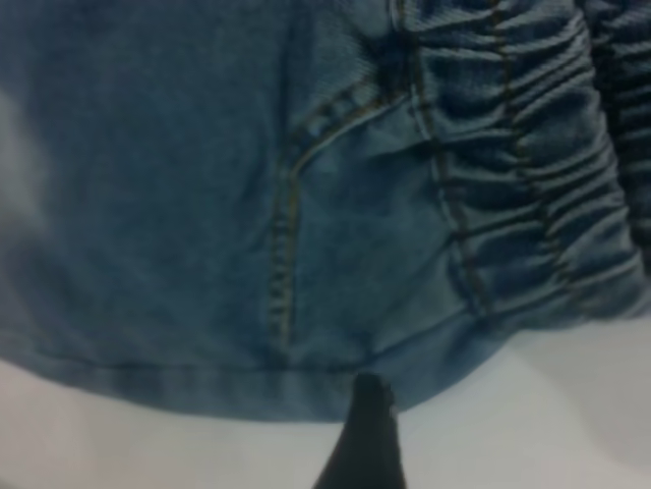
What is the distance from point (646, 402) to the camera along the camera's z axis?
180mm

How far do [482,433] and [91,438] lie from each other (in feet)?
0.774

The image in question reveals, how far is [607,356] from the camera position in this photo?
184 mm

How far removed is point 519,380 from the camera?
0.661ft

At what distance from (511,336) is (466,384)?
0.027 m

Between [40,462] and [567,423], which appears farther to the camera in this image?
[40,462]

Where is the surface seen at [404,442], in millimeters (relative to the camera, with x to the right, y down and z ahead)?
(13, 30, 97)

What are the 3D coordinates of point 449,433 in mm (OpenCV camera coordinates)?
(46, 65, 221)

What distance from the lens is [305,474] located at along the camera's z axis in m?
0.264

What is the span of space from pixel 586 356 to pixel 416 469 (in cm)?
11.8

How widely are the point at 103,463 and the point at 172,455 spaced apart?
62 mm

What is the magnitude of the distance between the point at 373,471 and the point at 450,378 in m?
0.130

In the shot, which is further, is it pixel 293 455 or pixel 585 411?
pixel 293 455

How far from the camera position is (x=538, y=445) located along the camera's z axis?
202 millimetres

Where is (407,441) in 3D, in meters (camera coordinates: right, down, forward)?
(0.014, 0.030, 0.097)

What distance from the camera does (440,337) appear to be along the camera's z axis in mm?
205

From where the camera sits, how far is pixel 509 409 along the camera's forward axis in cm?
20.5

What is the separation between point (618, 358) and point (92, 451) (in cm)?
29.1

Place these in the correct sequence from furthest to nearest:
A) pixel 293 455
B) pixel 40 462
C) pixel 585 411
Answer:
pixel 40 462 > pixel 293 455 > pixel 585 411

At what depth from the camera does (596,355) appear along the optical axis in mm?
185

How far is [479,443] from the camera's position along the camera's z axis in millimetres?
214

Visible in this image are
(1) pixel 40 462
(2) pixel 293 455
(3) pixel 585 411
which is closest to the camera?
(3) pixel 585 411
